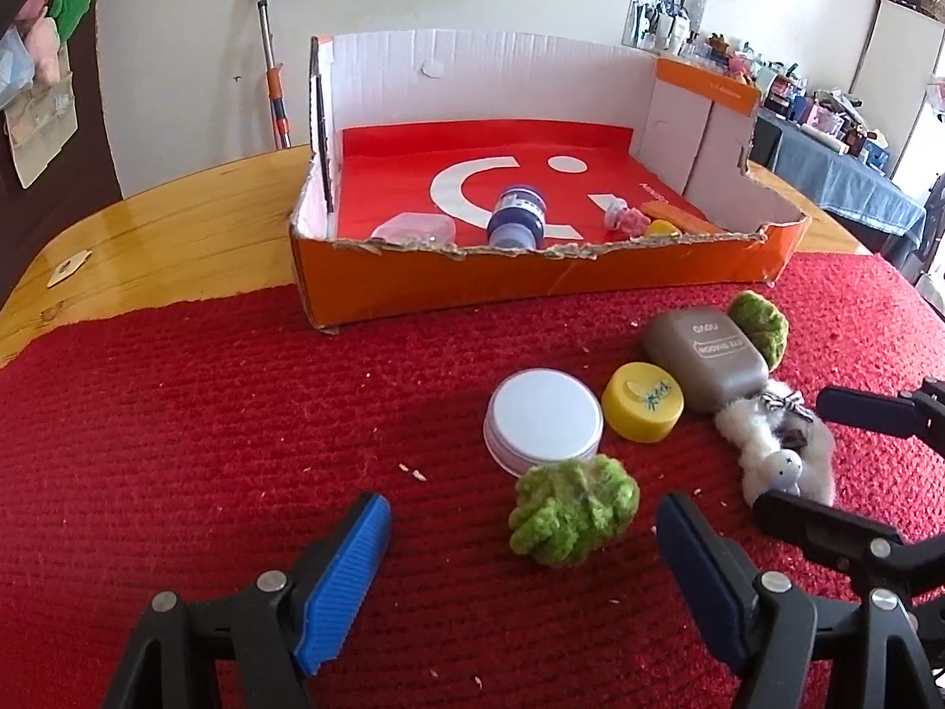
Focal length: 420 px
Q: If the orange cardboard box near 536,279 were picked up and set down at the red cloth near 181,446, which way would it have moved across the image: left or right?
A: left
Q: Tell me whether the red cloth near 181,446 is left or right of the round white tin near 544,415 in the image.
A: left
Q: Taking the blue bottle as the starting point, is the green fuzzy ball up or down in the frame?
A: down
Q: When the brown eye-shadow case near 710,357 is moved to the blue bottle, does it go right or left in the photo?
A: left
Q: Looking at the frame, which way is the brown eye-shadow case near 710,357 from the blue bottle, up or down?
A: down
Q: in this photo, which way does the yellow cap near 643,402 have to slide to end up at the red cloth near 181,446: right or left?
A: left
